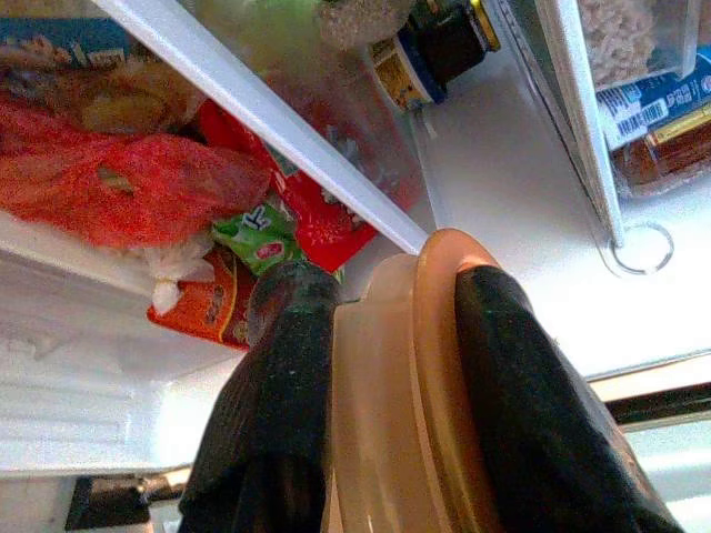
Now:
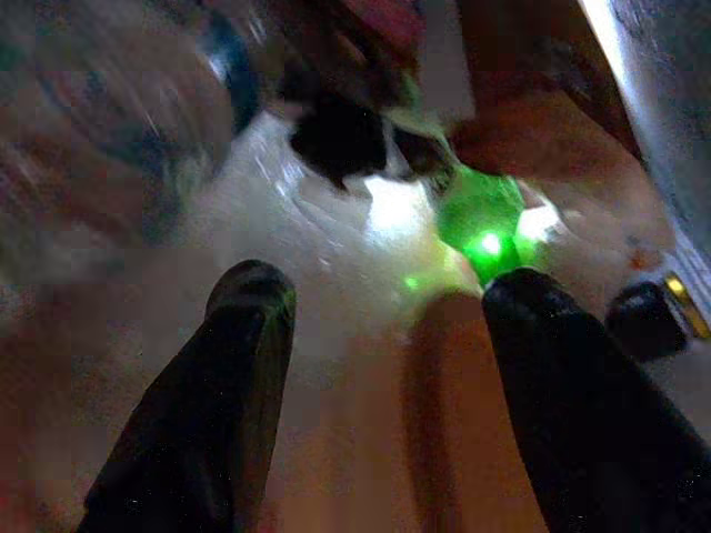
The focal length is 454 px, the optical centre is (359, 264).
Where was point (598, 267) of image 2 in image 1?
[347, 28]
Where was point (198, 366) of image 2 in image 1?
on the gripper
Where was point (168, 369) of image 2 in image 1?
on the gripper
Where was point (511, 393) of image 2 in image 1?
on the gripper
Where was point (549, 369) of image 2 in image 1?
on the gripper
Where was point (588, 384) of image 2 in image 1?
on the gripper
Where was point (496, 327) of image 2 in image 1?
on the gripper
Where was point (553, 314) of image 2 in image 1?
on the gripper
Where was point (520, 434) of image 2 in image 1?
on the gripper
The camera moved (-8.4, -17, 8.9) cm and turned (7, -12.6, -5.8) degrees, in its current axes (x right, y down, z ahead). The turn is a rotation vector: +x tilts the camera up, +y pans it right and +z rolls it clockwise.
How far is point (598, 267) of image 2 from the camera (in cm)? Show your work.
Match in image 1: (347, 28)
Lens distortion: small
Without the rotation = (347, 28) rotated by (-7, 12.6, 5.8) degrees = (467, 95)
Shift in y = 95 - 267 = -172 px
Pixels from centre = 95 - 264 = -169 px
Depth = (focal length * move down - pixels from centre * move ahead) / shift = (454 * (-17) - (-169) * 8.9) / (-172) = (-7718 - (-1504.1)) / (-172) = -6213.9 / (-172) = 36.1 cm
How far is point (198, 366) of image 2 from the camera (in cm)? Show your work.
Match in image 1: it moves with the camera, so can't triangulate
Depth by eye: about 6.6 cm
